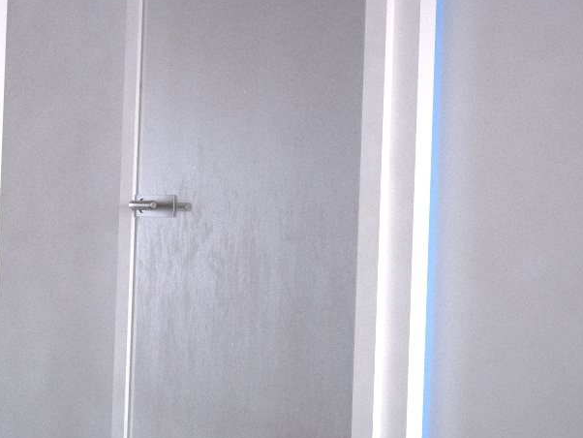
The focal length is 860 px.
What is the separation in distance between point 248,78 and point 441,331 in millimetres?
792

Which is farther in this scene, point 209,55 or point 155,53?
point 155,53

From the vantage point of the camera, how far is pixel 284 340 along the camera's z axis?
80.7 inches

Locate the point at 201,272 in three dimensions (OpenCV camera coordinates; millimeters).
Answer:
(-235, 141, 2251)

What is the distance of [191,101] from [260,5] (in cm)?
33

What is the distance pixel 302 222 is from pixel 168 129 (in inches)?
21.9

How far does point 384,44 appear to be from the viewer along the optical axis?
6.11 ft

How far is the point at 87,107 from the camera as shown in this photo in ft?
9.75

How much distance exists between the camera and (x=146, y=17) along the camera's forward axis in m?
2.44

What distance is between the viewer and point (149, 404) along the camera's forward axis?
7.80ft

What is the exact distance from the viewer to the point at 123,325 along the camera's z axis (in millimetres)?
2449

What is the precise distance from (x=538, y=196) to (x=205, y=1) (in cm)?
105

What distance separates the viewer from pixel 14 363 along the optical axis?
331cm

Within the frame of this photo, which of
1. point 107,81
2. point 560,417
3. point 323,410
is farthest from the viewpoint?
point 107,81

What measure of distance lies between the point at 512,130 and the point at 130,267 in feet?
3.87

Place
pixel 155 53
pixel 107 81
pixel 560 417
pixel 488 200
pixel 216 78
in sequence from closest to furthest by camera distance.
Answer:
pixel 560 417
pixel 488 200
pixel 216 78
pixel 155 53
pixel 107 81

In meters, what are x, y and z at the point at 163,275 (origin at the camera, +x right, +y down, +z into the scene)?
(-0.35, 0.16, 2.36)

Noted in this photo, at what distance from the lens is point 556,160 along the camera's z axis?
1692 millimetres

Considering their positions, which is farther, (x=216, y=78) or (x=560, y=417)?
(x=216, y=78)

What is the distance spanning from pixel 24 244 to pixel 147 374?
113 centimetres

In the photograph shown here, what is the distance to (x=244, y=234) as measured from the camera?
2148mm

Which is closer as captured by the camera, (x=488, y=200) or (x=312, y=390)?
(x=488, y=200)

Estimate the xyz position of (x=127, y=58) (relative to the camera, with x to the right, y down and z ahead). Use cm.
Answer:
(-47, -46, 247)
